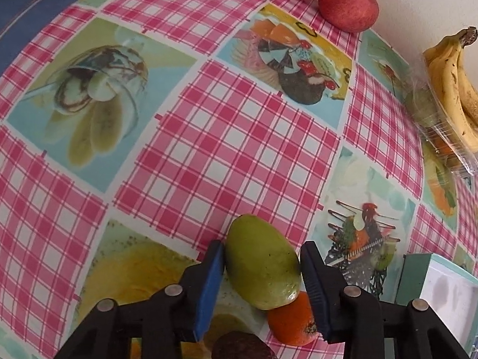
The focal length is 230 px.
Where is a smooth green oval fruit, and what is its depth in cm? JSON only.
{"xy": [263, 268], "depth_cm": 10.2}
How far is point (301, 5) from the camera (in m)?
0.220
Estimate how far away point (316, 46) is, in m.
0.198
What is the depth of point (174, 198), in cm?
12.8
